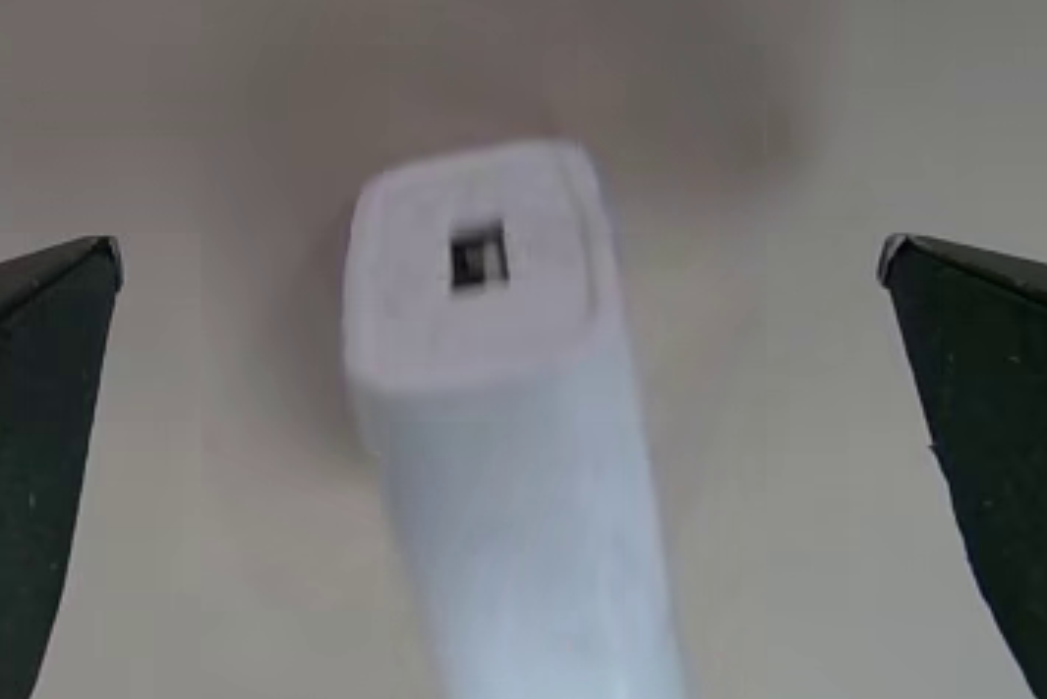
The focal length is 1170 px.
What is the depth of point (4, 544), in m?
0.075
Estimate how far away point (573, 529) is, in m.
0.100
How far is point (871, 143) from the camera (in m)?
0.118
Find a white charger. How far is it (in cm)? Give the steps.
Pixel: (505, 482)
Endpoints: (384, 491), (648, 443)
Span in the image = √((648 - 384)² + (491 - 443)²) = 268 px
Actual span ≈ 2.3 cm
Distance = focal length × actual span / span in the image = 1170 × 2.3 / 268 = 10.0 cm
